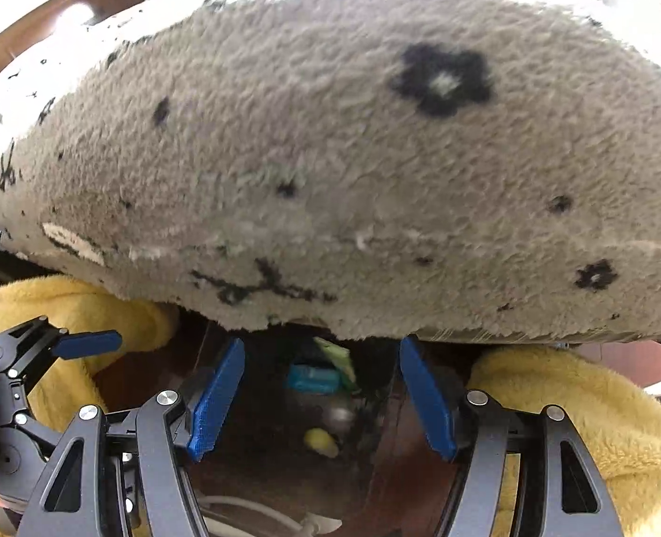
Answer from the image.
The picture puts the point at <338, 264> at a depth of 5.4 inches.
Relative to the camera, the point at <332, 307> sits at a depth of 6.9 inches.
Between the point at <330, 463> and the point at <515, 74>, the greater distance from the camera belongs to the point at <330, 463>.
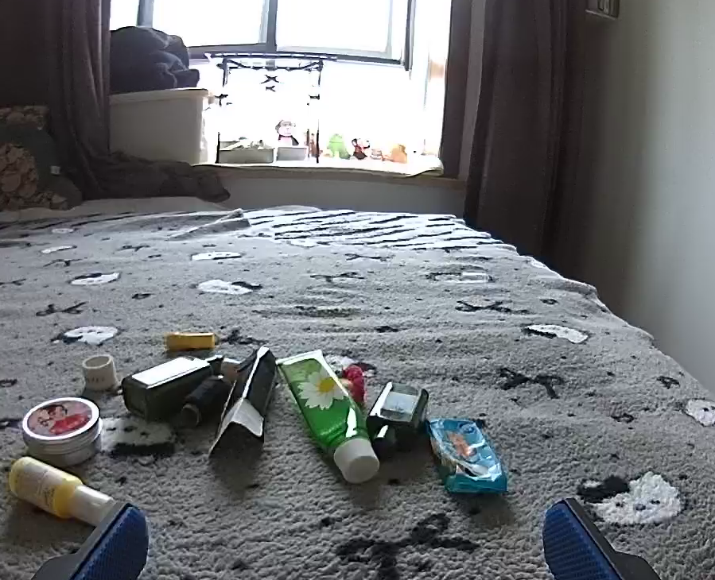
The picture puts the point at <206, 437> at a depth of 14.7 inches.
Relative to the camera, the point at <237, 306> sits at a depth of 26.1 inches.
Between the point at <299, 249> and the point at <351, 183>, the greater distance from the camera belongs to the point at <351, 183>.
